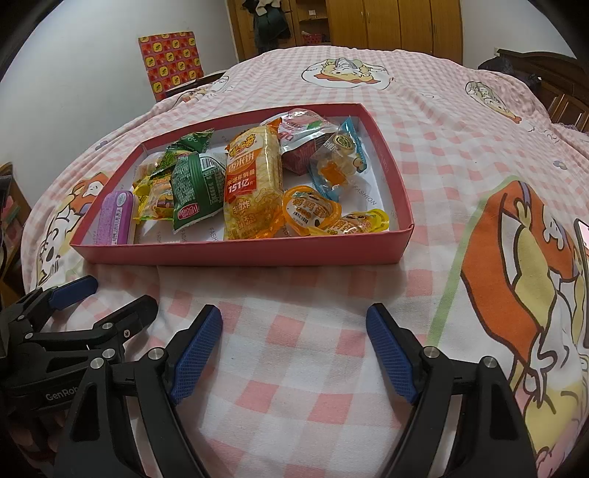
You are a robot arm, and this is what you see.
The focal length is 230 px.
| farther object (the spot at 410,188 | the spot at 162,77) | the spot at 162,77 |
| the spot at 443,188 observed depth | 15.2 cm |
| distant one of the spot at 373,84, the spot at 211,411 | the spot at 373,84 |
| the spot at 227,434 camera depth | 7.2 cm |
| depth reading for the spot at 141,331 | 11.3 cm |
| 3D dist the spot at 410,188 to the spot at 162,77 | 244.0 cm |
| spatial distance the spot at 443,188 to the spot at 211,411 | 21.5 cm |
